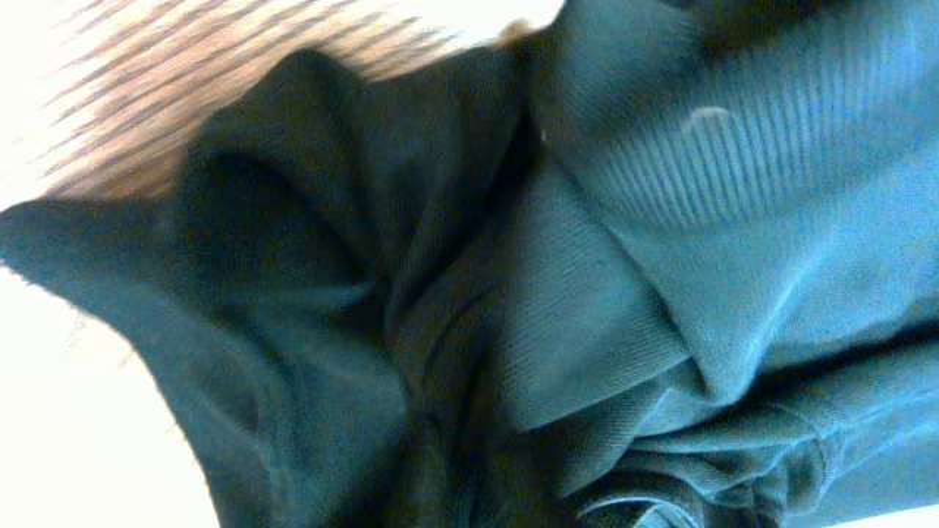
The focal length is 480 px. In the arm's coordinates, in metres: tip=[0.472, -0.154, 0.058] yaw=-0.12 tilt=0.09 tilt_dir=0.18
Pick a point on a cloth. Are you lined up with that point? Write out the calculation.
Cloth: at (520, 291)
Going straight down, the gripper lands at: (460, 382)
Gap right in the image ≈ 0.013 m
Gap up in the image ≈ 0.022 m
Image right, in the arm's axes = (cos(yaw), sin(yaw)) = (cos(-0.12), sin(-0.12)) = (0.993, -0.120)
Image up, in the arm's axes = (-sin(yaw), cos(yaw)) = (0.120, 0.993)
Move = gap right × image right + gap up × image up = 0.013 × (0.993, -0.120) + 0.022 × (0.120, 0.993) = (0.016, 0.020) m
Goal = tip + move = (0.472, -0.154) + (0.016, 0.020) = (0.488, -0.134) m
Distance to move = √(0.016² + 0.020²) = 0.026 m
Lined up (within 0.02 m)? 0.026 ≥ 0.02, so no
